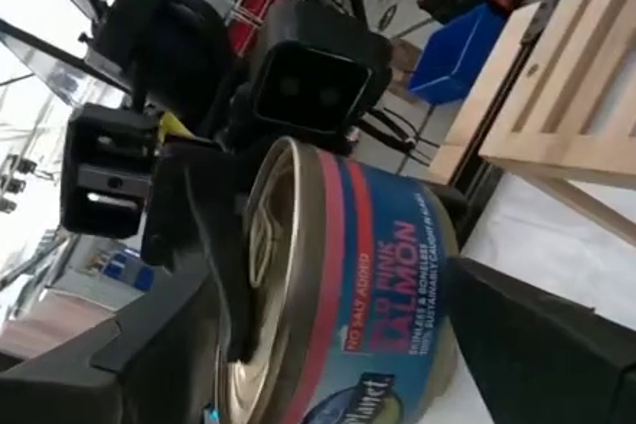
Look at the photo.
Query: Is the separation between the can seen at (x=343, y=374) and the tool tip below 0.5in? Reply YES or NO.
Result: NO.
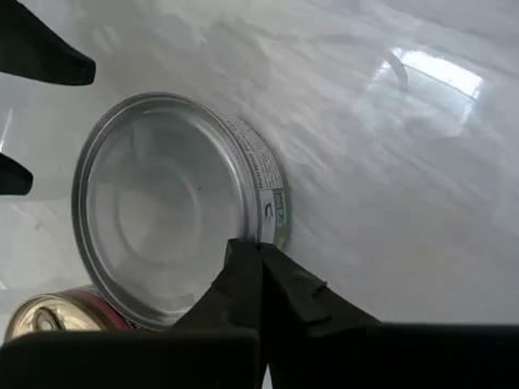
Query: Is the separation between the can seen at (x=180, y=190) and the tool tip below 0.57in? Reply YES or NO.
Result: NO.
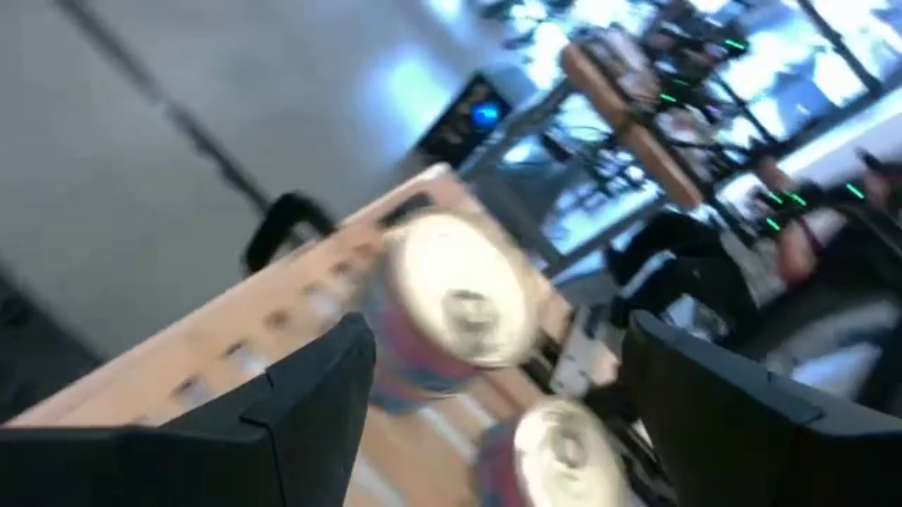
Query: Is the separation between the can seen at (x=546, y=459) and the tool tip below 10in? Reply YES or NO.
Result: YES.
